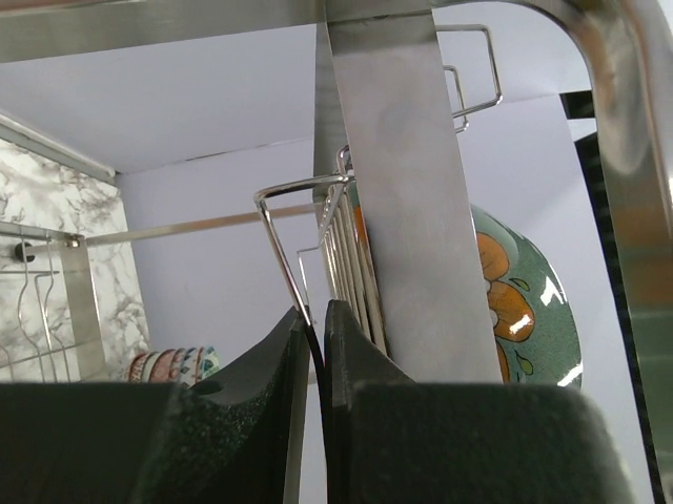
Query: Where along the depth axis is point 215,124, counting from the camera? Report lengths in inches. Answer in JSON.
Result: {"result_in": 27.5}
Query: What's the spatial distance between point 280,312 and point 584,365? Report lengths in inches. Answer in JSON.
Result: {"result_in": 24.5}
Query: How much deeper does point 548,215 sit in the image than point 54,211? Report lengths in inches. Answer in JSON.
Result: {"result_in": 11.4}
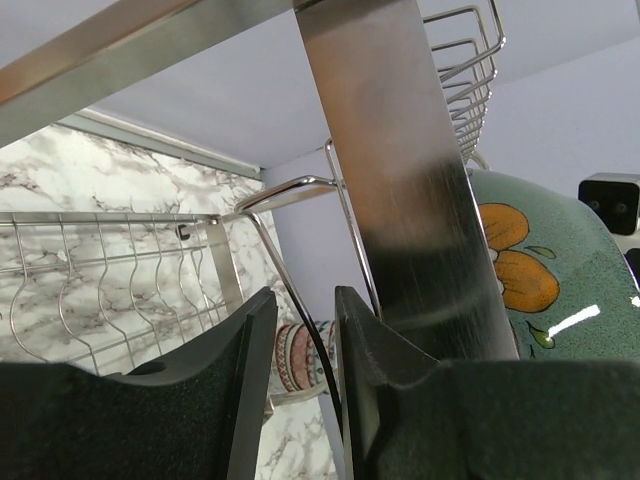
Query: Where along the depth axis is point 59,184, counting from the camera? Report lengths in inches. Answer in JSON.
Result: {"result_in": 15.9}
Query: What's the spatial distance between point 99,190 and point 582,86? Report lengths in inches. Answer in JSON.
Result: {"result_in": 31.5}
